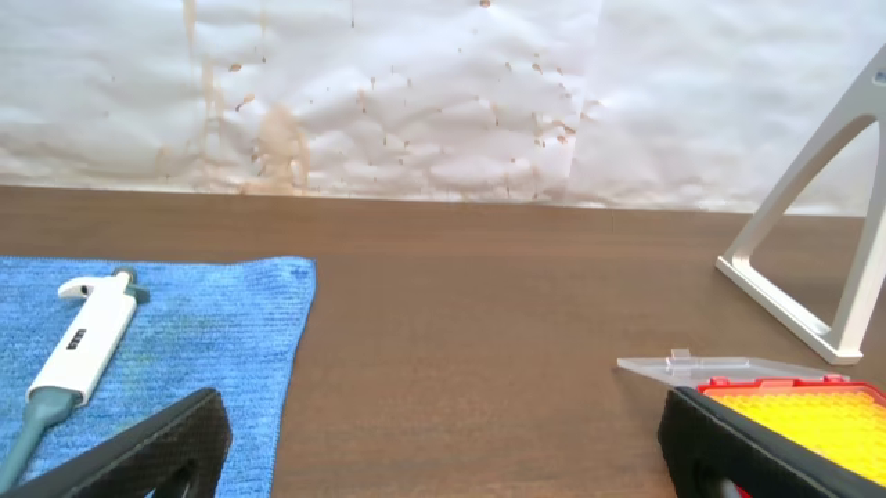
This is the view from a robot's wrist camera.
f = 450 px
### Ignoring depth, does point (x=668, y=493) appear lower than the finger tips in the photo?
yes

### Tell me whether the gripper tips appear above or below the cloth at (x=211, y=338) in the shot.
below

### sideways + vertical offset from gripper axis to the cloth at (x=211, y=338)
left 18.5 centimetres, then down 14.0 centimetres

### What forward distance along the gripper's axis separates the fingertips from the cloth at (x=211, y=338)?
19.6 centimetres

